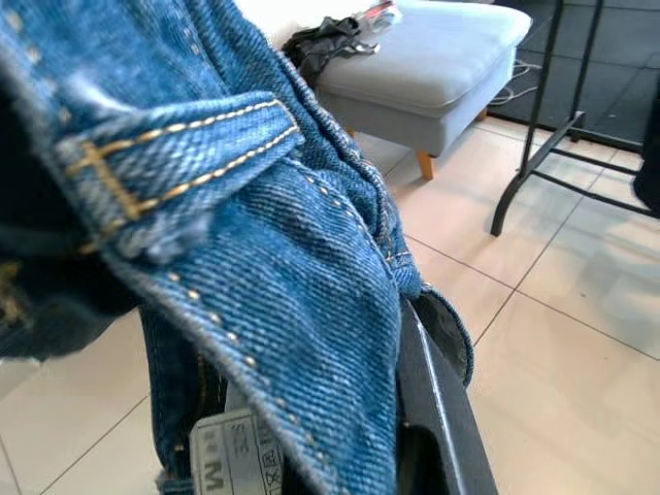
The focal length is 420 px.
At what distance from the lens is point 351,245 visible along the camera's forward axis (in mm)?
68

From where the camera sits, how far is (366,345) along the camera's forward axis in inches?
2.48

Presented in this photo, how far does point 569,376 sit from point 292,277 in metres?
0.977

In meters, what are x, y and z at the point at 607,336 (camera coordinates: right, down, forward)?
(0.589, 0.206, 0.881)

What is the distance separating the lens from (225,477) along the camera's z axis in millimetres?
87

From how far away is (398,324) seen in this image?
6.8 centimetres

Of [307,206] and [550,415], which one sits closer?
[307,206]

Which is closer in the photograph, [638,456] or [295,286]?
[295,286]

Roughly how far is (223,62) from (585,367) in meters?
0.992

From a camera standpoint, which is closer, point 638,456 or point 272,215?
point 272,215

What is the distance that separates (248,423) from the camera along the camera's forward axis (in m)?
0.079

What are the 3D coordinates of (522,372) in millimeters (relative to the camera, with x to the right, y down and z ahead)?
(406, 280, 875)

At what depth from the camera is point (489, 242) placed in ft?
3.474

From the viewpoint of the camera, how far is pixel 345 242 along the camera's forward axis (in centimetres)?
6.7

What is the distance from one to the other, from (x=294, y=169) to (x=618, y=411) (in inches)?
38.96

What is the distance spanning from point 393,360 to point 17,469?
123.3 centimetres

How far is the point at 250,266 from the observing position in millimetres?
60

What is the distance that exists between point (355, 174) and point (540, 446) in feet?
2.973

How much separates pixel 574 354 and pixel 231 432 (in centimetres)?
97.9

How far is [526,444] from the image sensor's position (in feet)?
2.637

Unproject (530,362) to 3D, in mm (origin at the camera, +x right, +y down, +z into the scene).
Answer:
(427, 260, 883)
